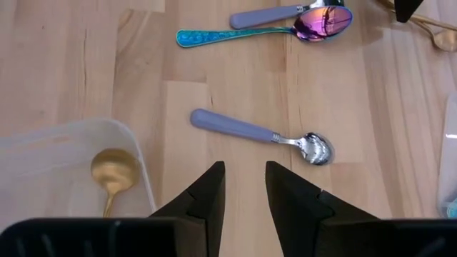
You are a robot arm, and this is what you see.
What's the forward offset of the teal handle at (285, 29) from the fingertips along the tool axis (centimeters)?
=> about 20.4 cm
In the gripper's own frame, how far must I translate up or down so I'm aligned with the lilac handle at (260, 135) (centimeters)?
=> 3.5 cm down
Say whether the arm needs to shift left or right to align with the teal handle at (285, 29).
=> right
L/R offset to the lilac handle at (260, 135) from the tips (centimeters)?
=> 2.5 cm right
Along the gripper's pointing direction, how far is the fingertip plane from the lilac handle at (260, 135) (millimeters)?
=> about 127 mm
